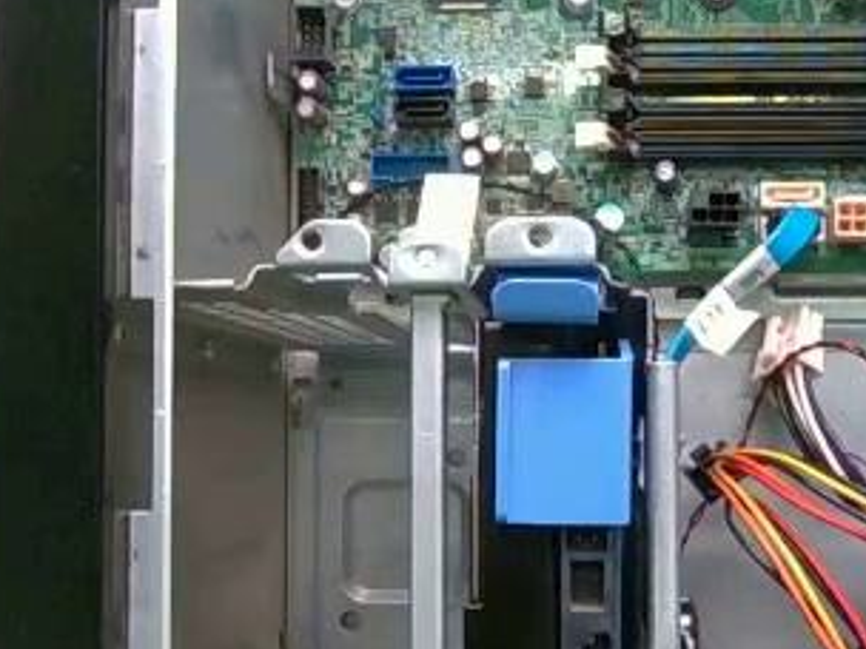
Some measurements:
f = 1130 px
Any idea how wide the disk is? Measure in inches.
0.9
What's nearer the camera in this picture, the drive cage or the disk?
disk
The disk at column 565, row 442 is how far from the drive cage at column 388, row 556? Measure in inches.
6.7
